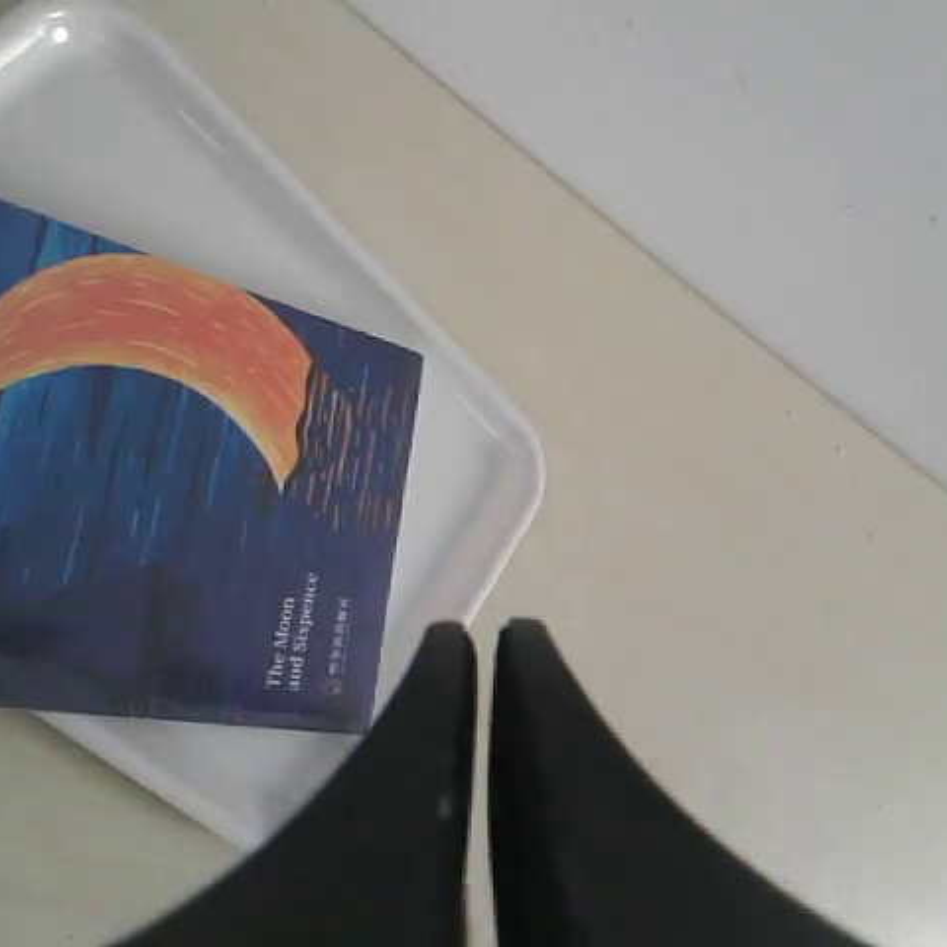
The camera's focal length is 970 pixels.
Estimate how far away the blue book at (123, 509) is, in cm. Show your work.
Real size ≈ 14.6 cm
Edge pixels: (106, 713), (145, 255)
Size in the image = √((145 − 106)² + (713 − 255)²) = 460 px
Distance from the camera = focal length × real size / size in the image = 970 × 14.6 / 460 = 30.8 cm
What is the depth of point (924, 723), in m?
0.55
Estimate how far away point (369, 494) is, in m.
0.36
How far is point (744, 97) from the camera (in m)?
0.38
